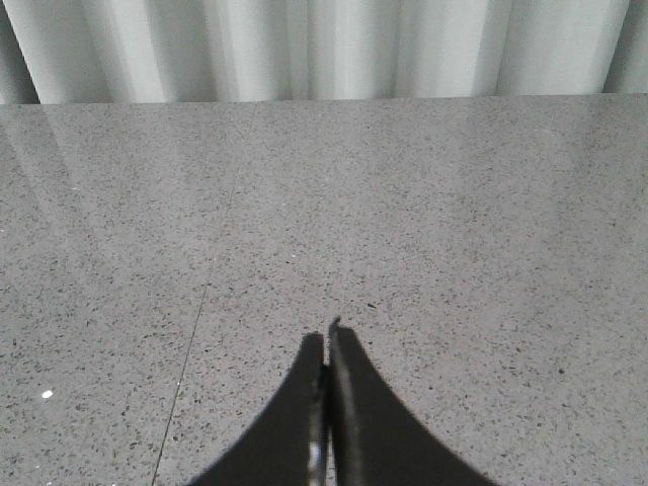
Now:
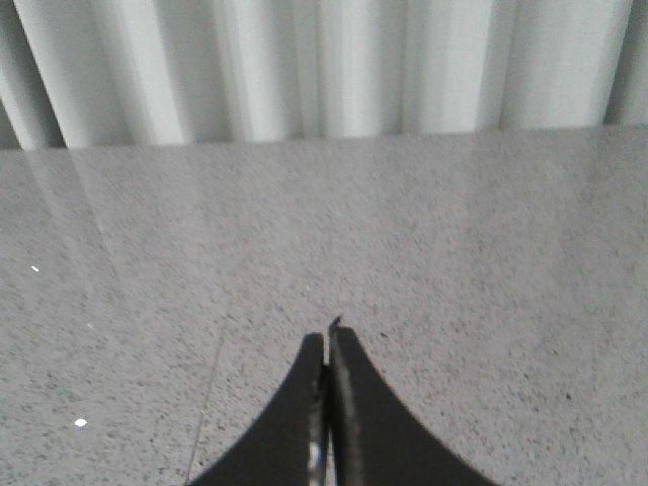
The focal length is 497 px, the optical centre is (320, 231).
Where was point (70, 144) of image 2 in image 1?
[44, 101]
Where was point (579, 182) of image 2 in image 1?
[577, 151]
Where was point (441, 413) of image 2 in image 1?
[430, 387]
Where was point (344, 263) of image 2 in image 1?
[332, 231]
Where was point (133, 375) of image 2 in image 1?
[104, 344]
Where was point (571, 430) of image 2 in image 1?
[563, 406]
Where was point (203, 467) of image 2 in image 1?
[177, 441]
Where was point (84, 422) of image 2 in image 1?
[51, 394]
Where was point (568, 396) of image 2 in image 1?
[561, 371]
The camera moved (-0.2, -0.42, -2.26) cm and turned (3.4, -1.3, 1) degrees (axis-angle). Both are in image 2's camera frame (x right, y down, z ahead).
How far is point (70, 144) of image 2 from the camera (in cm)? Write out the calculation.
In image 1: (44, 101)
Lens distortion: small
Without the rotation = (44, 101) rotated by (-3.4, 1.3, -1) degrees = (60, 138)
Disparity in x = 60 - 70 = -10 px
Pixels from centre = 60 - 320 = -260 px
Depth = (focal length * move right - pixels from centre * move ahead) / disparity = (497 * (-0.2) - (-260) * (-2.26)) / (-10) = (-99.4 - 587.6) / (-10) = -687 / (-10) = 68.7 cm
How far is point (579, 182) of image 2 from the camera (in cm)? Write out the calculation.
In image 1: (577, 151)
Lens distortion: small
Without the rotation = (577, 151) rotated by (-3.4, 1.3, -1) degrees = (588, 176)
Disparity in x = 588 - 579 = 9 px, too small to triangulate
Depth by eye: about 54.8 cm
